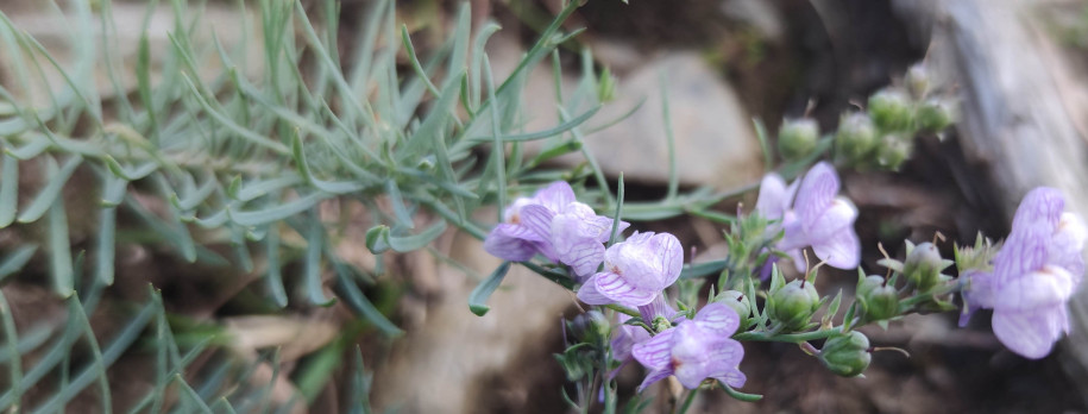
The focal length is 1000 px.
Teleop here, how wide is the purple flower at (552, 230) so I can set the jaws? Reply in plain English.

roughly 0.9 cm

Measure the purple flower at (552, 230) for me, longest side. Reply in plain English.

I'd say 1.5 cm.

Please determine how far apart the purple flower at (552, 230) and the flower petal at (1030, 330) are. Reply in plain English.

The distance is about 5.1 cm.

